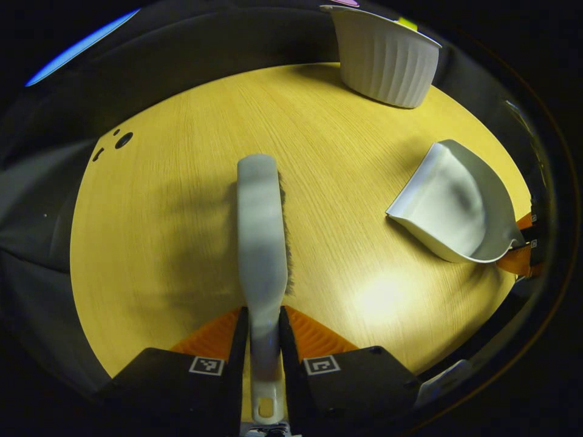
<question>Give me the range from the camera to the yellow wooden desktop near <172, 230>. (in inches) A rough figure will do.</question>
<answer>8 in, roughly.</answer>
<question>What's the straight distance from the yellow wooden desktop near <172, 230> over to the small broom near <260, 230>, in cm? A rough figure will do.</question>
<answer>That's roughly 14 cm.</answer>
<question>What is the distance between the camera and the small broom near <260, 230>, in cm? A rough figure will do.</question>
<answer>It's 13 cm away.</answer>
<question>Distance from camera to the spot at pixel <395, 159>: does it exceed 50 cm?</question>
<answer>Nope</answer>
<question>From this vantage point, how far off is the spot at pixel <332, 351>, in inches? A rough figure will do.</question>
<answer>Roughly 3 in.</answer>
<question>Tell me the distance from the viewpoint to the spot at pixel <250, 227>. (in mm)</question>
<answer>Depth: 133 mm.</answer>
